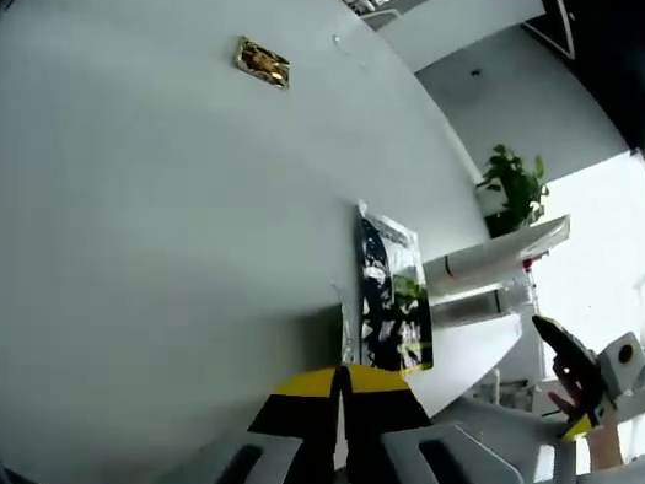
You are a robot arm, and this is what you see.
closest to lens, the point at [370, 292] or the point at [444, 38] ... the point at [370, 292]
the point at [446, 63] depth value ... 2.7 m
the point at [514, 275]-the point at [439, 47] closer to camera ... the point at [514, 275]
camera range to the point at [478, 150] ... 2.3 m
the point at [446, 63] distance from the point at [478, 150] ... 1.5 m
